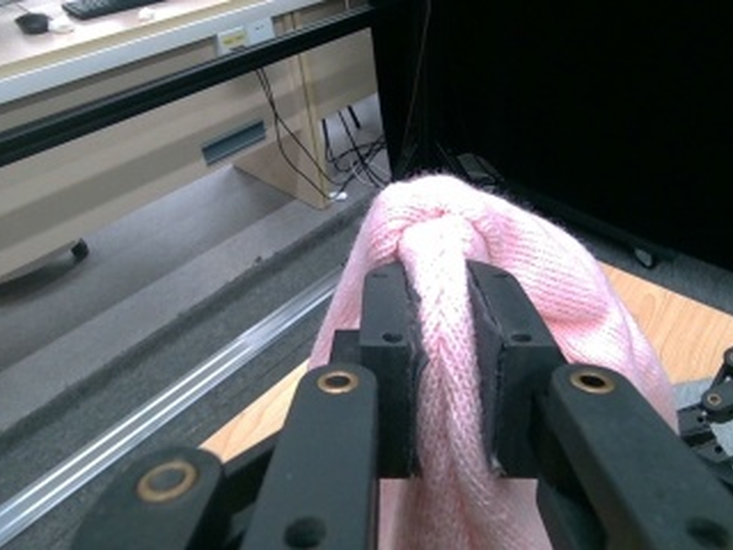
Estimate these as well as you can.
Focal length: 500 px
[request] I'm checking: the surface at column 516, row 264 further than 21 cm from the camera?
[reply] no
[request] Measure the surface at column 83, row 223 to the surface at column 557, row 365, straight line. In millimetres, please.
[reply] 1390
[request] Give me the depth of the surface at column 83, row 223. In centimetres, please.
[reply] 125.1
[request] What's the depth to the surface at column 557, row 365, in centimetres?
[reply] 7.5
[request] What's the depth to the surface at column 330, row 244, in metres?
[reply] 1.657
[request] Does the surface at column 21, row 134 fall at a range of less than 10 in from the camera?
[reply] no
